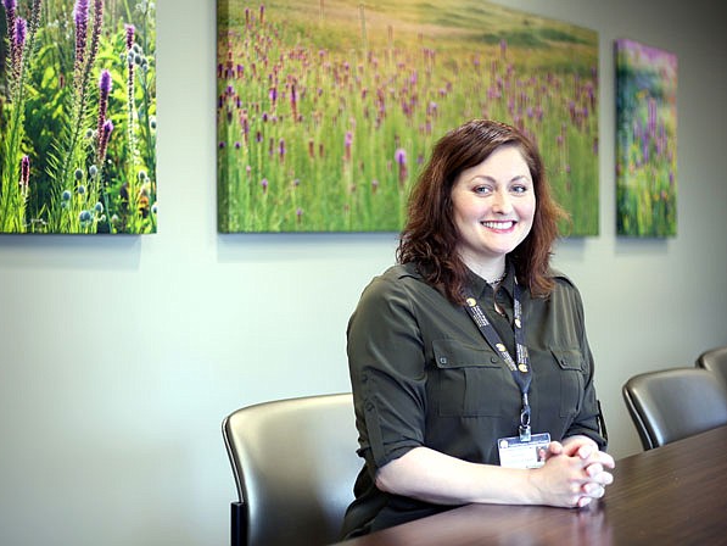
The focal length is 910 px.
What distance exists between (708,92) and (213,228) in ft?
11.8

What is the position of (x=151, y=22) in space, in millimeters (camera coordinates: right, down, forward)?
(-616, -728, 2648)

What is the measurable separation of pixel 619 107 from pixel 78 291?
3.03m

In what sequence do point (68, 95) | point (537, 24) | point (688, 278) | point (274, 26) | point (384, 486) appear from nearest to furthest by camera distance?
1. point (384, 486)
2. point (68, 95)
3. point (274, 26)
4. point (537, 24)
5. point (688, 278)

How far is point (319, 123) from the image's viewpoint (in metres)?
3.12

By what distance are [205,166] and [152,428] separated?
0.83m

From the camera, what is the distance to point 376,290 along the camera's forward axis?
186 centimetres

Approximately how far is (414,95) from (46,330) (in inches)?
65.2

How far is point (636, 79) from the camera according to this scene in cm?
466

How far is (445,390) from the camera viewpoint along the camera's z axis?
1800 millimetres

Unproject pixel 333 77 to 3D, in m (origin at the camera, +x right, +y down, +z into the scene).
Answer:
(-0.11, -0.68, 3.15)

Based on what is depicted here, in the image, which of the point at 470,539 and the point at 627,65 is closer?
the point at 470,539

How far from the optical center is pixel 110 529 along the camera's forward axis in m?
2.68

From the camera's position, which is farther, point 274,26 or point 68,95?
point 274,26

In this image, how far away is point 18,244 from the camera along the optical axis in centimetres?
248

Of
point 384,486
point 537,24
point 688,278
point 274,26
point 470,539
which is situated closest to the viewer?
point 470,539

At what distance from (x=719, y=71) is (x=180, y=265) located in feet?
12.8

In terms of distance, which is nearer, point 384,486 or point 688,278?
point 384,486

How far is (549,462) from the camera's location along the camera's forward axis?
1.63m

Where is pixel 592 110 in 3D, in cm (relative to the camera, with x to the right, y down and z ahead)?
(111, -79, 439)

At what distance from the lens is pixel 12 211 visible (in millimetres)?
2411

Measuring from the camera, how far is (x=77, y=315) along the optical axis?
2.59m

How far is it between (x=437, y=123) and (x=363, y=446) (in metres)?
2.04
